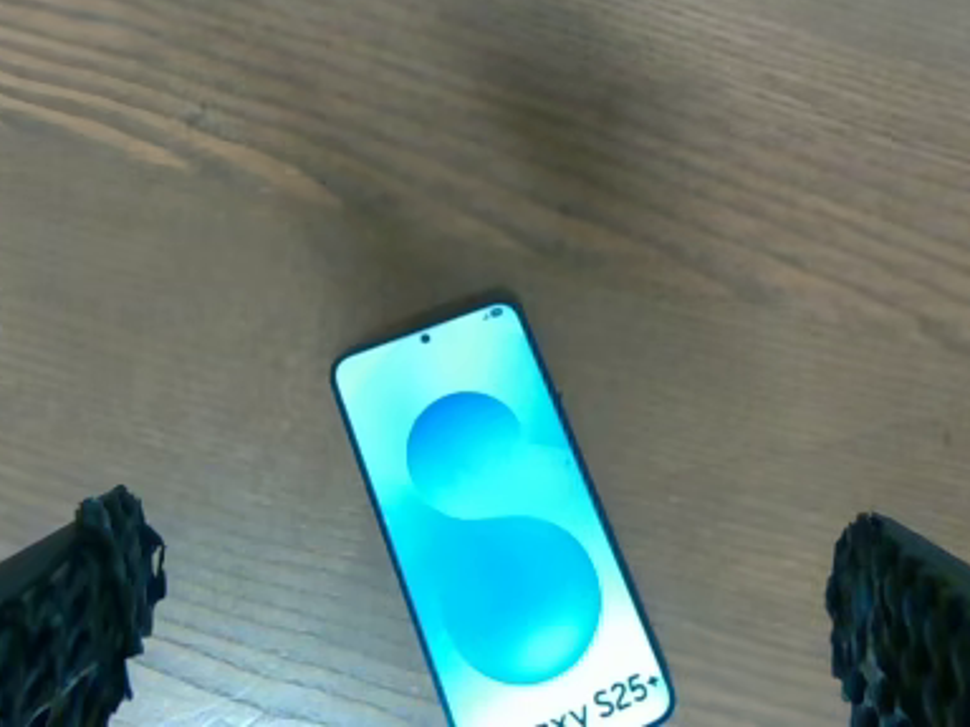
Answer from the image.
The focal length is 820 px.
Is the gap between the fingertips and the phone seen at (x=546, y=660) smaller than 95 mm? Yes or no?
no
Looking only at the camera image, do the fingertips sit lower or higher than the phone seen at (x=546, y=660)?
higher
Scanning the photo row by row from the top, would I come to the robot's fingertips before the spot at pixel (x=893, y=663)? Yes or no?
yes
